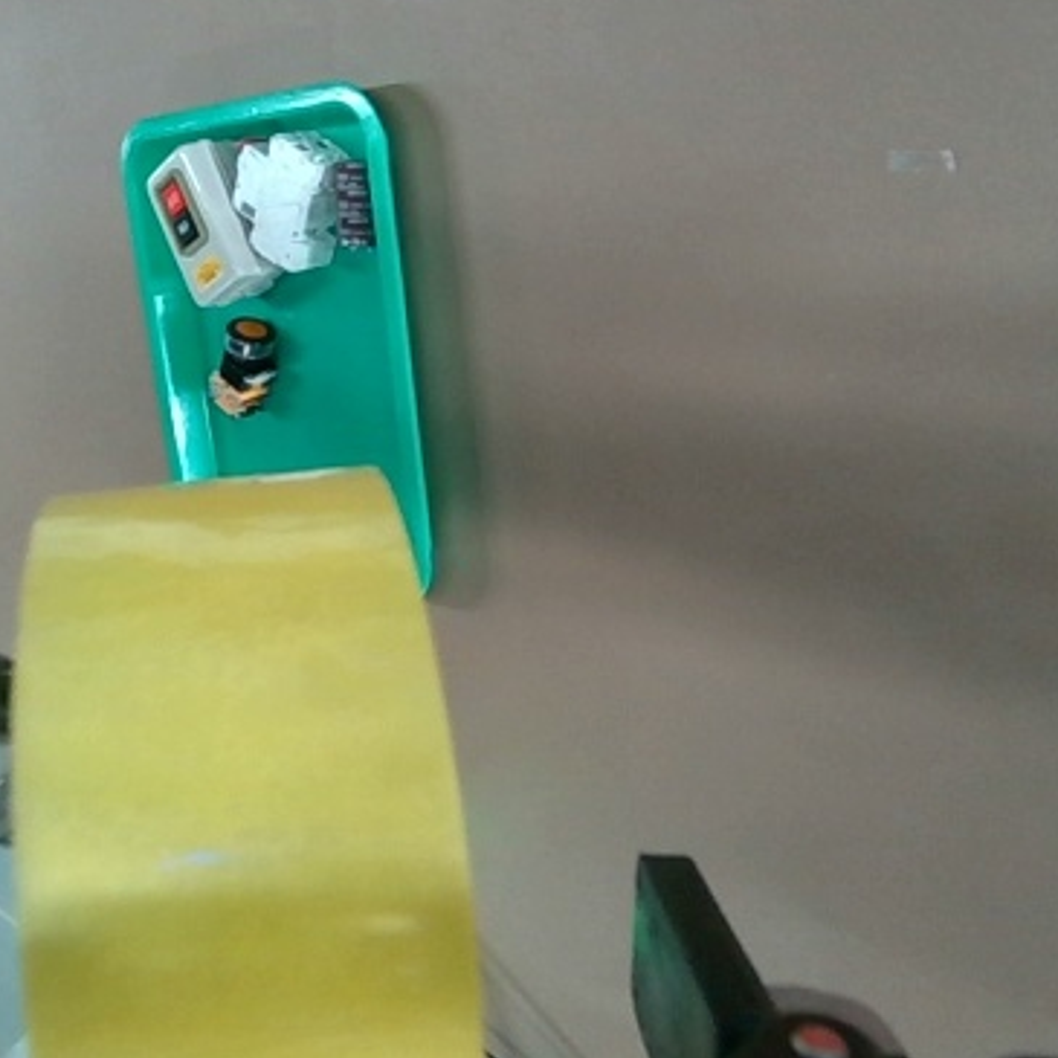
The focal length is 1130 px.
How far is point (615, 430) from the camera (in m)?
0.630
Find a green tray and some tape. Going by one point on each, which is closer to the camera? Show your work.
Green tray: at (340, 410), depth ≈ 77.2 cm
Tape: at (250, 960), depth ≈ 11.9 cm
Depths: 11.9 < 77.2
Answer: tape
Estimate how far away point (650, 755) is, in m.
0.678
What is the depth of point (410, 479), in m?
0.736
